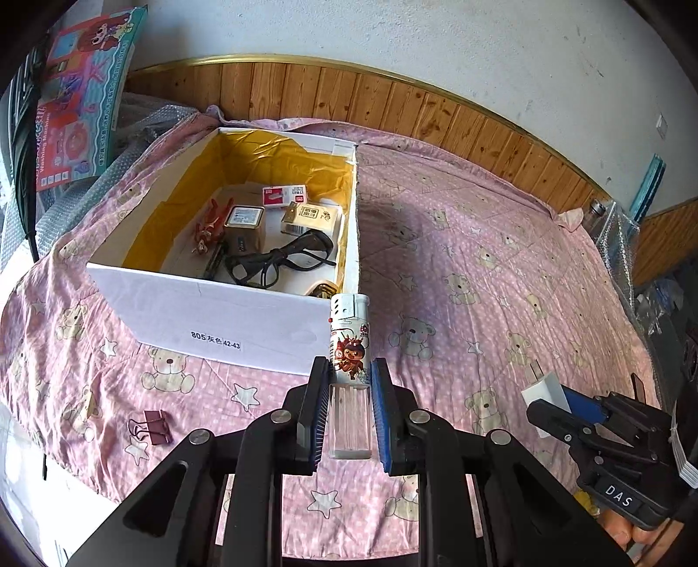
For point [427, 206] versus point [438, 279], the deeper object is point [427, 206].
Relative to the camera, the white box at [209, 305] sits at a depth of 17.2 centimetres.
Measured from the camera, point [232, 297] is 16.4 centimetres away.
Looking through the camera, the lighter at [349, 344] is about 12.1 centimetres away.
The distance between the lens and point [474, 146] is 65.6 centimetres.
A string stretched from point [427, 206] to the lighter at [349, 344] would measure 46.7 centimetres.
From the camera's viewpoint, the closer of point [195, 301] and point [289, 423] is point [289, 423].
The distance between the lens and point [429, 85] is 54.0 centimetres.
